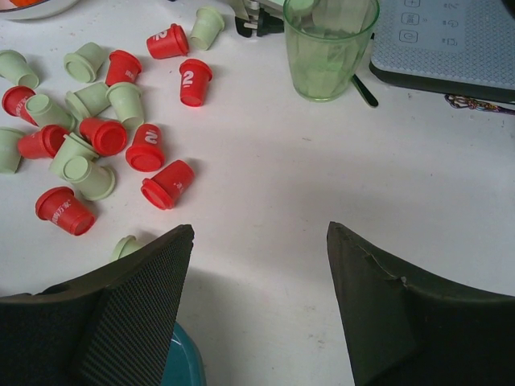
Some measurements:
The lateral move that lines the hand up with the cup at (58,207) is 6.8 in to the left.
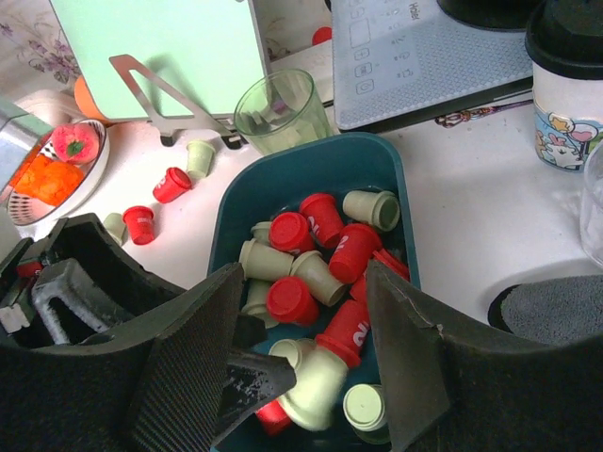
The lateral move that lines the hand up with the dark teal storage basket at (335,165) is 1.3 in to the right.
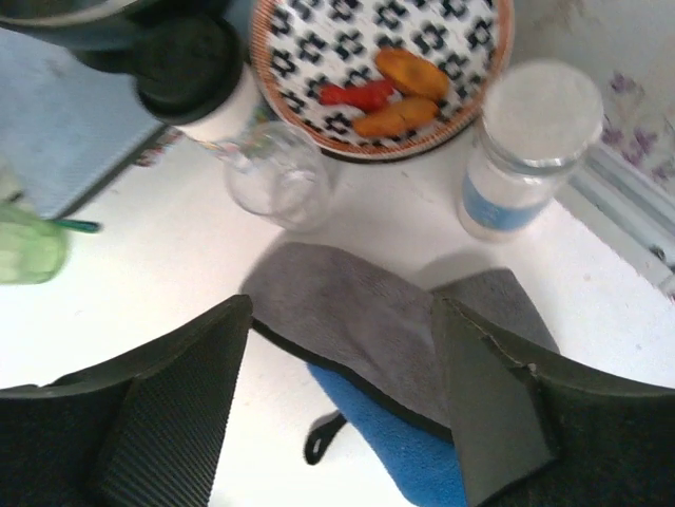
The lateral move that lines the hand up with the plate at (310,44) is 0.8 in to the left.
